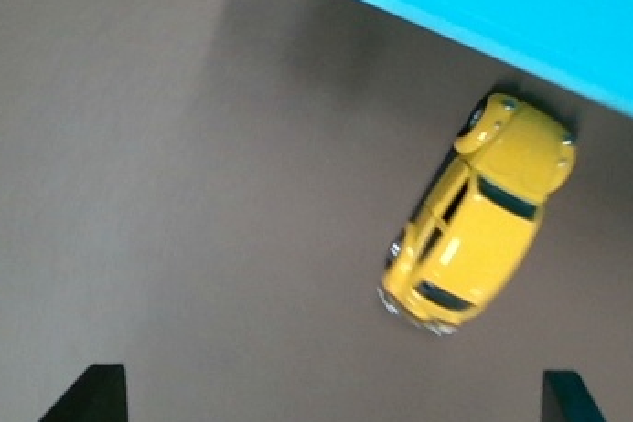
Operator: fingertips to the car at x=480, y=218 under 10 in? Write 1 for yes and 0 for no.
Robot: 1
